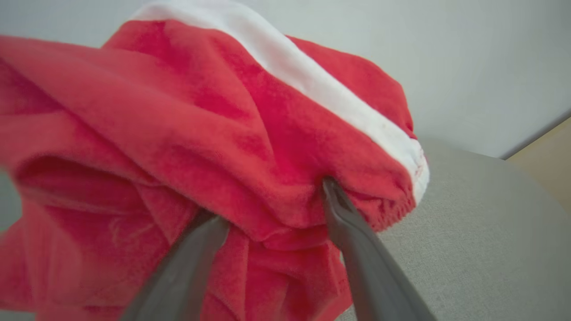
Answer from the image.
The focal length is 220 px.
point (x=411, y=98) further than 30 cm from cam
yep

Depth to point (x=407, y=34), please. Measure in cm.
34.8 cm

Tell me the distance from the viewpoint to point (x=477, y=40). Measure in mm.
361 mm

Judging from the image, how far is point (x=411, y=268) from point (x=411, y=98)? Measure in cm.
40.5 cm

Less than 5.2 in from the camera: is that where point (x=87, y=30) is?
nope

